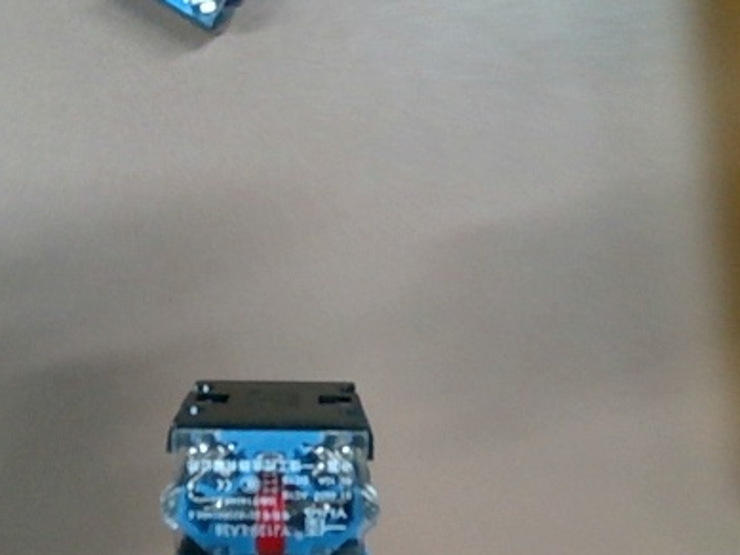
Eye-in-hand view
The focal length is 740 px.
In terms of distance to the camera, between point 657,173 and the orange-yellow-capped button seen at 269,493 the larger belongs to point 657,173.
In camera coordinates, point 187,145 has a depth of 253 millimetres.
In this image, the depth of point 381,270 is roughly 269 millimetres.
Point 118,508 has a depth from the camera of 277 millimetres.
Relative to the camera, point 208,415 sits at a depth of 129 millimetres.
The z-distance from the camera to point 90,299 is 260 millimetres.
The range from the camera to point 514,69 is 260 millimetres.
